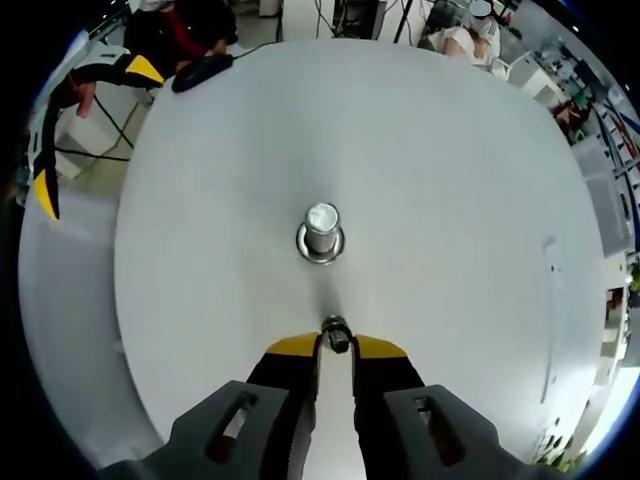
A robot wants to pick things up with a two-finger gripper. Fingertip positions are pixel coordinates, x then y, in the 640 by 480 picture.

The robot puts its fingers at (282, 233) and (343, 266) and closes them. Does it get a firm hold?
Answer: Yes

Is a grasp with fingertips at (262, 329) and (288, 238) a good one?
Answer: No

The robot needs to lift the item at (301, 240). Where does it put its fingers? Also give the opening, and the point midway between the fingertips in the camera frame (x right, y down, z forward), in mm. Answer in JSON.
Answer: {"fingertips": [[311, 279], [329, 191]], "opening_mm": 61, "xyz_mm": [-5, -8, 138]}

